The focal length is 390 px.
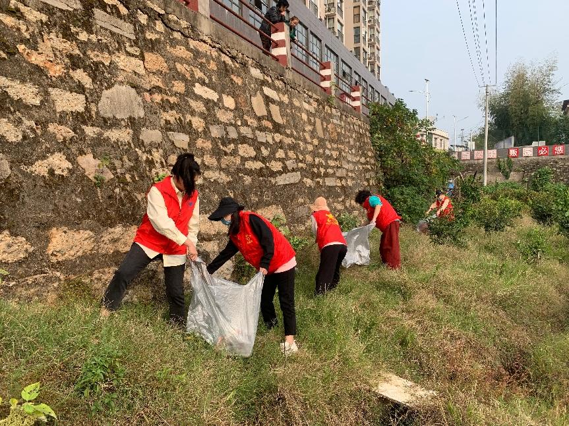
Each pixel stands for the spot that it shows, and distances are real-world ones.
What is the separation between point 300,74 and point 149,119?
4.30 m

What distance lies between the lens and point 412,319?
393 centimetres

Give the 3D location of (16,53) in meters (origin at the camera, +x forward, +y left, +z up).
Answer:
(2.80, 1.91, 1.14)

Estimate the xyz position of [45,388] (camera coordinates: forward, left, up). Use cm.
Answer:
(184, 112, -82)

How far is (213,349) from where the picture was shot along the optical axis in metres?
2.84

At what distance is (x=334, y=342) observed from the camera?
327cm

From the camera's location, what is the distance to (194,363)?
247cm

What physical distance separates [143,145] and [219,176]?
121cm

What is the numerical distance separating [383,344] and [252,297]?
1354 millimetres

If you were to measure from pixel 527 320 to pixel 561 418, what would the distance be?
1855 millimetres

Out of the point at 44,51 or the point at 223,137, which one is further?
the point at 223,137

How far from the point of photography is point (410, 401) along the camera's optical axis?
2770 millimetres

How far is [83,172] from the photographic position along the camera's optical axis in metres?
3.12

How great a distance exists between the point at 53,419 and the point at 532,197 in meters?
16.3

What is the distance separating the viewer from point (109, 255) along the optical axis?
129 inches

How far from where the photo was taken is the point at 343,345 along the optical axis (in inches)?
126

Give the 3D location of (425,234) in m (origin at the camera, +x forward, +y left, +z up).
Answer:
(8.13, -2.92, -0.45)

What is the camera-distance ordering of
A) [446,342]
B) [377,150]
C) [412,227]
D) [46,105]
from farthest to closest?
[377,150] → [412,227] → [446,342] → [46,105]

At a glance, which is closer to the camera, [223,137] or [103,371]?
[103,371]

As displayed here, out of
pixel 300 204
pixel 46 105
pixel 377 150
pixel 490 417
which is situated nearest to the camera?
pixel 490 417

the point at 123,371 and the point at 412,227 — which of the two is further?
the point at 412,227

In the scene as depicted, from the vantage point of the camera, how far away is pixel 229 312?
2.93 meters

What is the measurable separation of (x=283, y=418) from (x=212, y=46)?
4.30m
